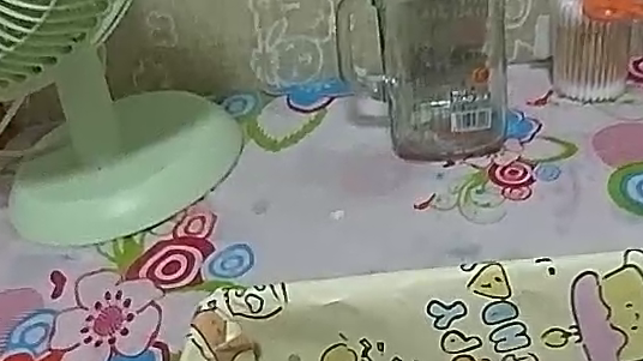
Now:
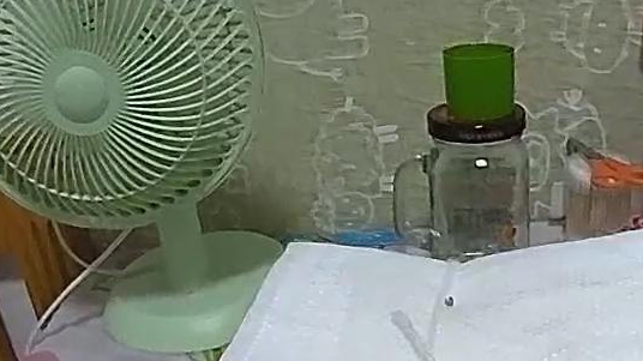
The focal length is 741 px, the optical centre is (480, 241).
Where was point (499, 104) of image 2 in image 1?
out of view
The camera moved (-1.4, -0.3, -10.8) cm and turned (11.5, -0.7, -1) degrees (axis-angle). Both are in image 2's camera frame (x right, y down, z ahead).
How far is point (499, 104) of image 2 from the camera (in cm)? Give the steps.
Same point in image 1: out of view, so can't triangulate
Estimated depth: about 51.3 cm
